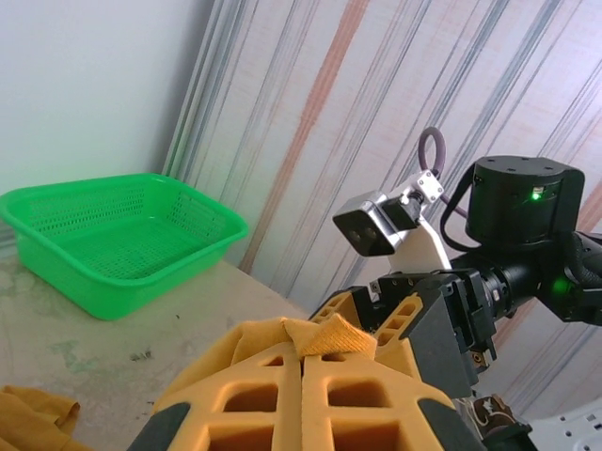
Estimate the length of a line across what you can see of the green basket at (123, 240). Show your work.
True span ≈ 36.7 cm
Edges: (20, 259), (247, 230)
Span in the image = √((247 - 20)² + (259 - 230)²) = 229 px
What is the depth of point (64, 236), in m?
0.623
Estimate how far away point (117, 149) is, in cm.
76.9
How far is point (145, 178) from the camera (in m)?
0.765
